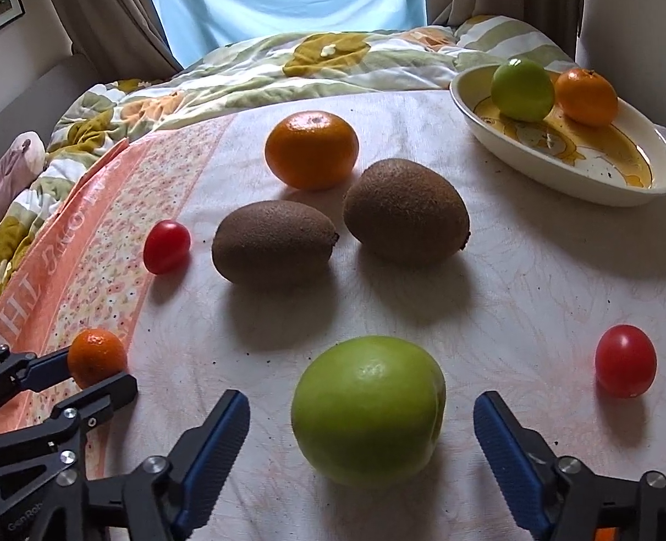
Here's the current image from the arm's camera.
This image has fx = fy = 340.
(1) Which is nearer to the camera, would you say: pixel <595, 122> or the green apple seen at <368, 412>?
Solution: green apple seen at <368, 412>
(2) distance camera pixel <432, 525>
(Unit: centimetres) Just the number.
Solution: 9.4
(3) Do you think pixel <476, 491> or pixel <552, 297> is closer to the camera?
Solution: pixel <476, 491>
(4) How far into the scene is pixel <253, 154>, counting from the camera in centimetres? Just the number.
Solution: 26.2
